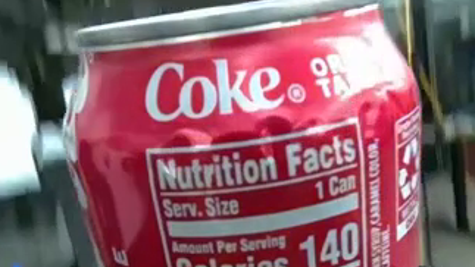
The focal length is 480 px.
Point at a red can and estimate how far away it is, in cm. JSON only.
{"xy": [243, 125], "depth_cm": 6.1}
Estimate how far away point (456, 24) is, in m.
4.441
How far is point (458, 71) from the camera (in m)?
4.558
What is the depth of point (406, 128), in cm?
7.0
